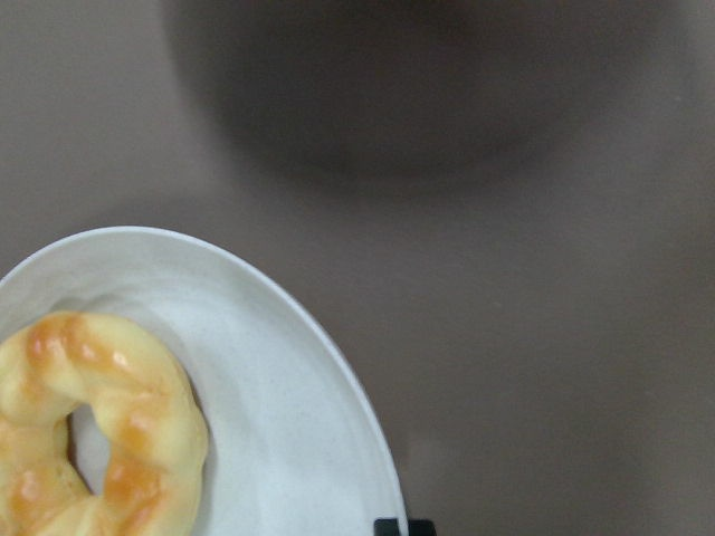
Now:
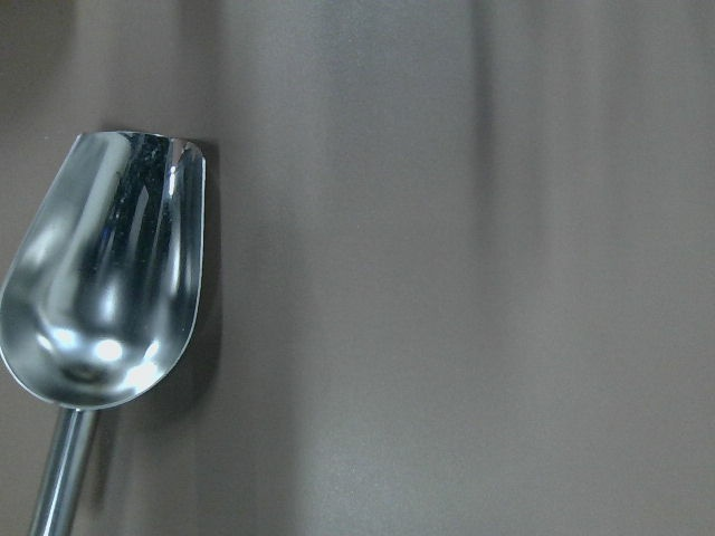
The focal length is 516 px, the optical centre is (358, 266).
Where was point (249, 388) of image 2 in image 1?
out of view
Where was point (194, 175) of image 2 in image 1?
out of view
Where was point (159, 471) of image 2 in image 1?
out of view
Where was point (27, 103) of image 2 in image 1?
[621, 44]
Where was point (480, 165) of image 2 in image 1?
out of view
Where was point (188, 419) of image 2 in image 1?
out of view
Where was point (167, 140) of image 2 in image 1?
out of view
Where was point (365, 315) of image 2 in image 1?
out of view
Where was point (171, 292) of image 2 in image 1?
out of view
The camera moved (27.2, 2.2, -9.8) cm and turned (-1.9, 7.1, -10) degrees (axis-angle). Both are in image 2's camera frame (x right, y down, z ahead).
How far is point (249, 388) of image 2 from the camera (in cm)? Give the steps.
Same point in image 1: out of view, so can't triangulate
Estimated depth ≈ 29.0 cm
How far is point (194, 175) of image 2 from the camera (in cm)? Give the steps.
Same point in image 1: out of view, so can't triangulate
Estimated depth ≈ 27.7 cm
